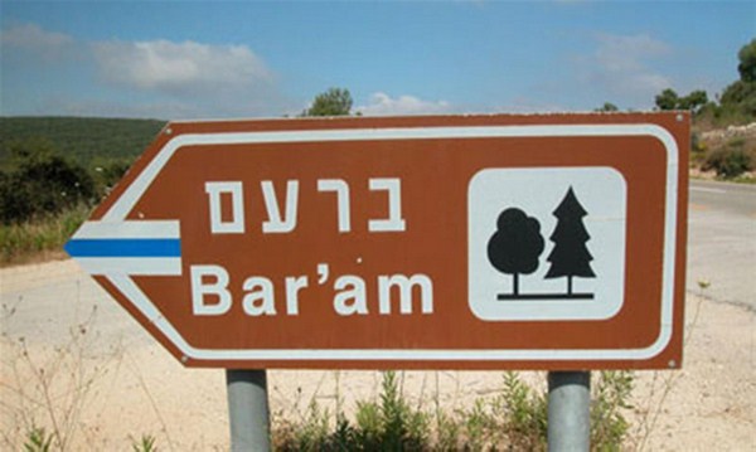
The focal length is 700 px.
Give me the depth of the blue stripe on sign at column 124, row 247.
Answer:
Looks like 148.1 centimeters.
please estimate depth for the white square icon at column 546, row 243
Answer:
139.5 centimeters from the camera.
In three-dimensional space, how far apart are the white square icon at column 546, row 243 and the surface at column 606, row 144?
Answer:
That's roughly 22.7 centimeters.
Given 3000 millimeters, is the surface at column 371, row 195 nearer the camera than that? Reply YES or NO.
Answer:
YES
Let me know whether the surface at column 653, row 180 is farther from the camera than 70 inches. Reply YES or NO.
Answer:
NO
